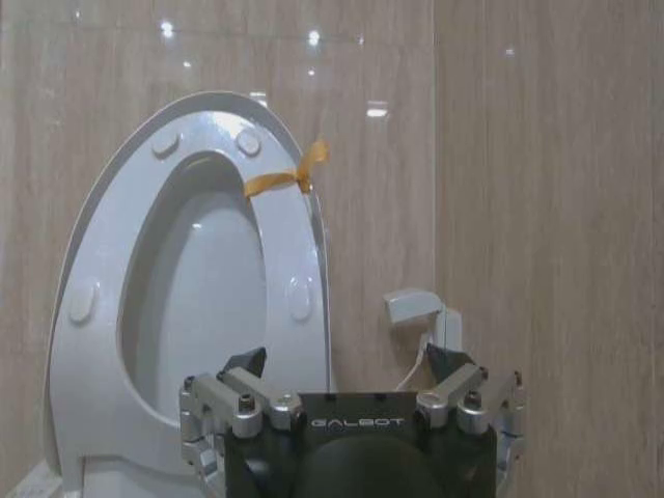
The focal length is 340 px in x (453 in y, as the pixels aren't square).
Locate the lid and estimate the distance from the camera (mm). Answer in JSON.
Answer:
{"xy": [197, 270], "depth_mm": 542}

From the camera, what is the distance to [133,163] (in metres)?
0.508

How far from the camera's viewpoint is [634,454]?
1.129ft

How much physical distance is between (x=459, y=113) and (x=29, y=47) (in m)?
1.026

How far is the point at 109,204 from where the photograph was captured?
489 millimetres

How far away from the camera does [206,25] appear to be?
834mm

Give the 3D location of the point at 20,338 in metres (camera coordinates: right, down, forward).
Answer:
(-0.706, 0.147, 0.740)

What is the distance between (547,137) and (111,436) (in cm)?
66.8

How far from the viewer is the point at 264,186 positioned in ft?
1.637

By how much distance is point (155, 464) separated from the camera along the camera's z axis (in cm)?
43.3

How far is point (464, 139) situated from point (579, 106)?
1.099 feet

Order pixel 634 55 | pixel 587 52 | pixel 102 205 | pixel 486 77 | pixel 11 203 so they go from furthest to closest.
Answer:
pixel 11 203
pixel 486 77
pixel 102 205
pixel 587 52
pixel 634 55

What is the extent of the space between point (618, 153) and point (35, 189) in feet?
3.594

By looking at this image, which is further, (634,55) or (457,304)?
(457,304)

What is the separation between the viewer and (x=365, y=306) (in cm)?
79.9

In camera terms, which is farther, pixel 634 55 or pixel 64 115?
pixel 64 115

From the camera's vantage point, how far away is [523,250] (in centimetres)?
53.6

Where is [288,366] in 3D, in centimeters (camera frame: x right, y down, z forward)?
(-6.1, 11.4, 44.3)
